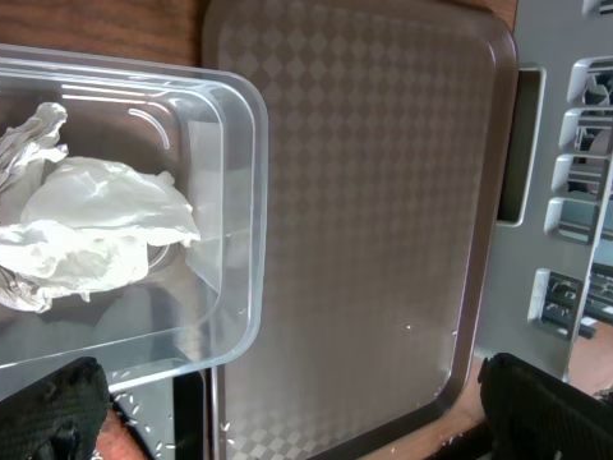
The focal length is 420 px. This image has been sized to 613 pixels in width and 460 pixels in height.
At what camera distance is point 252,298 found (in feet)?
0.649

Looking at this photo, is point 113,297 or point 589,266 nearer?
point 113,297

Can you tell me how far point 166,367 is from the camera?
7.21 inches

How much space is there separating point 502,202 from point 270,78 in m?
0.283

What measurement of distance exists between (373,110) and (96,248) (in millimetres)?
226

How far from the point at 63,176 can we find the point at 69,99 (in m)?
0.054

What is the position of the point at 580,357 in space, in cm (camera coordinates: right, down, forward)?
(43.0, 20.0, 66.3)

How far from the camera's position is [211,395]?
0.307 meters

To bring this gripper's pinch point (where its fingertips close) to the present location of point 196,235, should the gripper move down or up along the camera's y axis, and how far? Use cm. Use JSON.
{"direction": "up", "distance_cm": 3.1}

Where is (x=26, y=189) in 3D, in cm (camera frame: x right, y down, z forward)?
(-12.5, -1.8, 17.9)

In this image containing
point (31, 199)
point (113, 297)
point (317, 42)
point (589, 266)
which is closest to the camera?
point (31, 199)

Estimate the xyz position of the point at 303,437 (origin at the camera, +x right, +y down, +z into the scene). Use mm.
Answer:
(-3, 190, 377)

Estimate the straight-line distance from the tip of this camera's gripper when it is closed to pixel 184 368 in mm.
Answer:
108

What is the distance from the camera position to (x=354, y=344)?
0.381m

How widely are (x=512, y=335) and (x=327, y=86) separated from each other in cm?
32.7

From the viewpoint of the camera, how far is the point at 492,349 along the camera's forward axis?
0.465m

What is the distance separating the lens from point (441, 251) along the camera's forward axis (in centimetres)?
41.2

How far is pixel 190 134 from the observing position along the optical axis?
24.0 centimetres

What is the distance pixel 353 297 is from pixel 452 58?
0.222 metres

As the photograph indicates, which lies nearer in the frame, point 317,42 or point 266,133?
point 266,133

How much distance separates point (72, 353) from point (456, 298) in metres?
0.361

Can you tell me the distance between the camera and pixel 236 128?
187 mm

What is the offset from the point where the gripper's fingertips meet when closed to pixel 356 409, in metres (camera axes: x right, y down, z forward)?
(0.054, 0.142, 0.311)

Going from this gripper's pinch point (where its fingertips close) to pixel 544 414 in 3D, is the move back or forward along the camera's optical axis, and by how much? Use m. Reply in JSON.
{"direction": "back", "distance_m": 0.023}

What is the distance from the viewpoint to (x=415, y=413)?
45.9 centimetres

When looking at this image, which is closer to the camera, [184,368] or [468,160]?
[184,368]

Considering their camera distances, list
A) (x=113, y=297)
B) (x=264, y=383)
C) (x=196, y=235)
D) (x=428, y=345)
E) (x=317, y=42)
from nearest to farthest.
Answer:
(x=196, y=235), (x=113, y=297), (x=317, y=42), (x=264, y=383), (x=428, y=345)
